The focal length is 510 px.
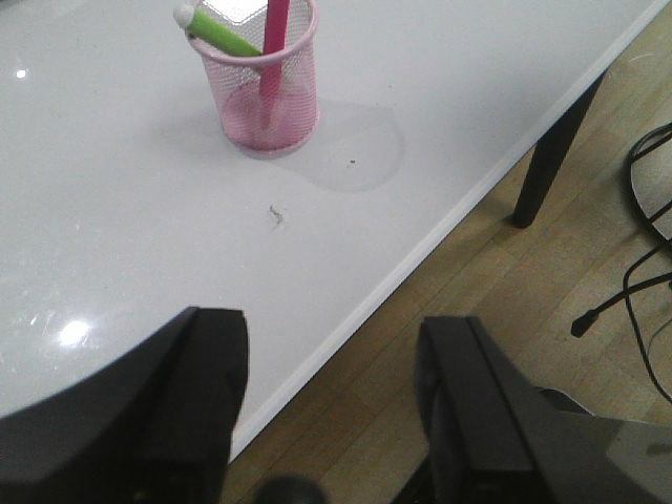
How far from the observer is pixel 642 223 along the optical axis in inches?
49.49

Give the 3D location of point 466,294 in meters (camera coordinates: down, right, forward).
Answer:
(0.150, 0.295, 1.174)

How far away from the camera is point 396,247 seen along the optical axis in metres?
0.366

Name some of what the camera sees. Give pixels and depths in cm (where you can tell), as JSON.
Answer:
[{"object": "table leg", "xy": [550, 153]}, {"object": "green marker", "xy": [222, 38], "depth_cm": 34.4}, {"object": "holder", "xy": [268, 80], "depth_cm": 34.0}, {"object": "magenta marker", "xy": [274, 29], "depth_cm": 35.9}]

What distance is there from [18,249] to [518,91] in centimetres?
40.6

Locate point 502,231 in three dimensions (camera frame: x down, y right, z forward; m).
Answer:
(0.007, 0.401, 1.253)

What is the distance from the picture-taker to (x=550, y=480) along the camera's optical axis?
0.069 m

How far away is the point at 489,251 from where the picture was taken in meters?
1.226

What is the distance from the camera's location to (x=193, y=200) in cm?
38.6

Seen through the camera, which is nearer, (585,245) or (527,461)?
(527,461)

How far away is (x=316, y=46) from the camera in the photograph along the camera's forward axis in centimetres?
46.7

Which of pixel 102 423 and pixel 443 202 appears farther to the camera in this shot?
pixel 443 202

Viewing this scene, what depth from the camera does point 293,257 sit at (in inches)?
14.26

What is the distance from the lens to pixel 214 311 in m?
0.114

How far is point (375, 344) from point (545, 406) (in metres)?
1.066

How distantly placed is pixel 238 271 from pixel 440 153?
7.10 inches

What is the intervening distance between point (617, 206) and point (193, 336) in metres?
1.384

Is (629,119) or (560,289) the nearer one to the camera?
(560,289)
